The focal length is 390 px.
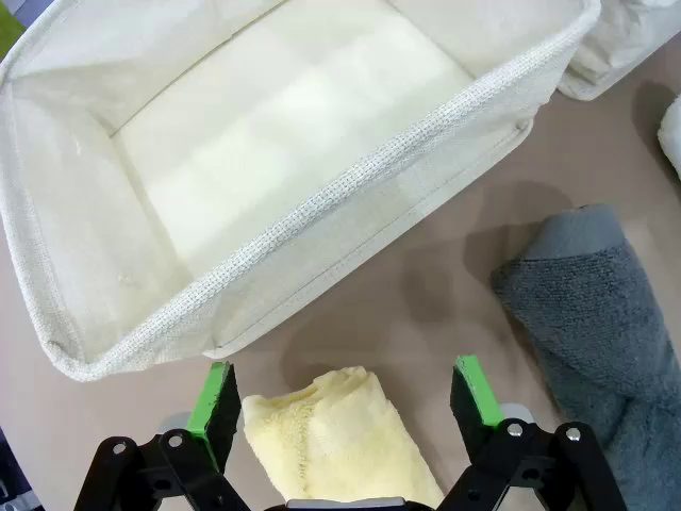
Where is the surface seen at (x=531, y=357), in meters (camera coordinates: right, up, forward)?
(0.121, -0.060, 0.218)

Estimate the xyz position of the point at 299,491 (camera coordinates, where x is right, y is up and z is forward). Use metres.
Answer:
(-0.020, -0.115, 0.170)

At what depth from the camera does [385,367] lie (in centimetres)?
23.0

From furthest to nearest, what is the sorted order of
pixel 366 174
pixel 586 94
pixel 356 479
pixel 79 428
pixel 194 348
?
pixel 79 428 → pixel 586 94 → pixel 194 348 → pixel 356 479 → pixel 366 174

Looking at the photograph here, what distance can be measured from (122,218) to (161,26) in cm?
13.6

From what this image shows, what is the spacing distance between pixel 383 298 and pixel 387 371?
4.5cm

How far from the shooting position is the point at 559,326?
0.527 ft

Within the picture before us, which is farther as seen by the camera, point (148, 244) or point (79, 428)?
point (79, 428)

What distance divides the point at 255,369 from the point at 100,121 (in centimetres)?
22.3

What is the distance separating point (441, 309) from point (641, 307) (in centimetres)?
11.9

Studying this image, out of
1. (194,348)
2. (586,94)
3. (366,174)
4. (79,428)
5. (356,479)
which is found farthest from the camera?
(79,428)

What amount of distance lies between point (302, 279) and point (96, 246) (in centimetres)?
11.4

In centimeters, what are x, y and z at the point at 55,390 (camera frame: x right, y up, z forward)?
(-24.8, -11.2, 26.0)

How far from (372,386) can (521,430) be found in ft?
0.32

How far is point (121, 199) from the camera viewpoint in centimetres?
22.9

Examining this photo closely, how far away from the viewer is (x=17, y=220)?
135mm

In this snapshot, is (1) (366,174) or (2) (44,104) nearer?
(1) (366,174)

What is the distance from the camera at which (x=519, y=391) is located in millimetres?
217

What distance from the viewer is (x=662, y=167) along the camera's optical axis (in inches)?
8.46

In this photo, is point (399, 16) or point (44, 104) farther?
point (399, 16)

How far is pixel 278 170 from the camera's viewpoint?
250 millimetres

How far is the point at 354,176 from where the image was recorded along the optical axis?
11.1cm

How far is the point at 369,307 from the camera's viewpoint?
0.771 feet
